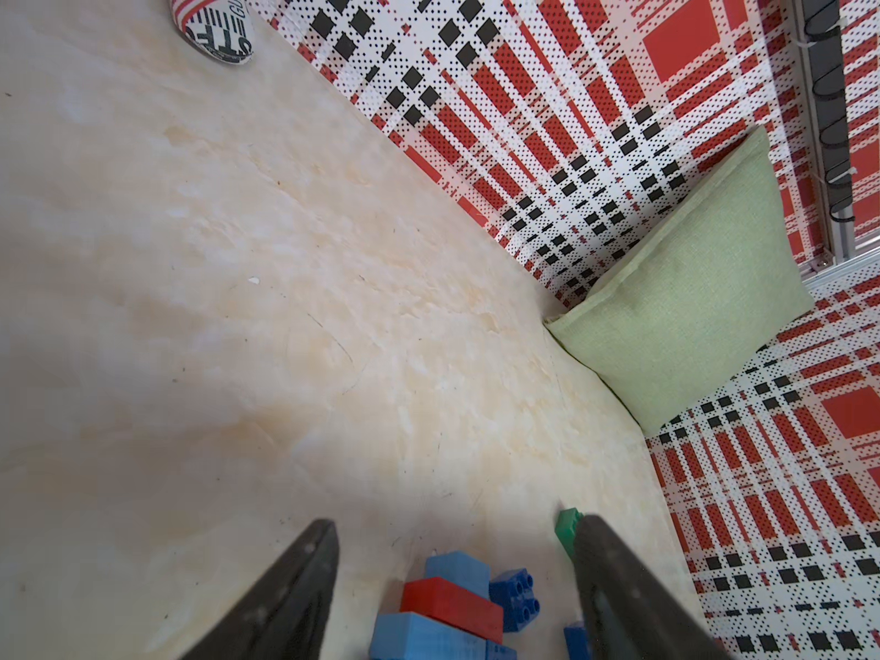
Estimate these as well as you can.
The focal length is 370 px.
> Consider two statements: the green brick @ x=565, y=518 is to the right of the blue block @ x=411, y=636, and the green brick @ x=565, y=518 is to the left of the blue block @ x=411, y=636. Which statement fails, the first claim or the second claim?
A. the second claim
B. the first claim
A
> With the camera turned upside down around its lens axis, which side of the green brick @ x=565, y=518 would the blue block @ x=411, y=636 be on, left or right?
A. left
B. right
B
